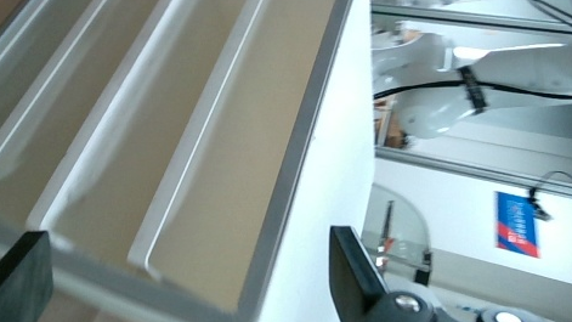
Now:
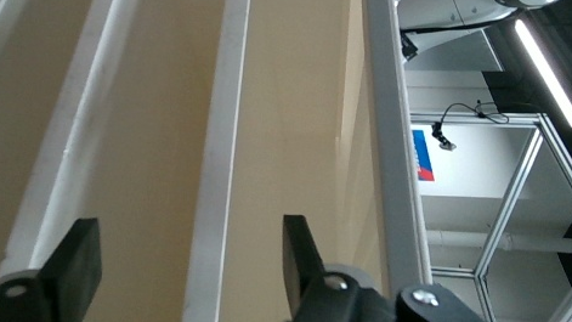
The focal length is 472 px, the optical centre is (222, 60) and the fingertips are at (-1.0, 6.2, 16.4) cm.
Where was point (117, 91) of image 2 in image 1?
[156, 77]
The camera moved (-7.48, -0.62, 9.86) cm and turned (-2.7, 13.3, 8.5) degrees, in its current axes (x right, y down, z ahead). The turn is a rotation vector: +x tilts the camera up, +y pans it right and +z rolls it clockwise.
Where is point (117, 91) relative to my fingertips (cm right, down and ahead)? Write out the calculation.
In image 1: (156, 77)
Lens distortion: small
With the camera's turn undone = (156, 77) rotated by (2.7, -13.3, -8.5) degrees = (41, 74)
Parallax in x = 41 - 117 = -76 px
Pixels from centre = 41 - 222 = -181 px
Depth = (focal length × move right - pixels from centre × move ahead) / parallax = (472 × (-7.48) - (-181) × 9.86) / (-76) = (-3530.56 - (-1784.66)) / (-76) = -1745.9 / (-76) = 23.0 cm
Right of the camera = (x - centre x) × depth / focal length = (117 - 222) × 23.0 / 472 = -5.1 cm
Down from the camera = (y - centre y) × depth / focal length = (91 - 60) × 23.0 / 472 = 1.5 cm
From the fingertips = (right, down, depth) - fingertips = (-5.1, 1.5, 23.0) - (-1.0, 6.2, 16.4) = (-4.1, -4.7, 6.6) cm
Is that point where the fingertips would close? no
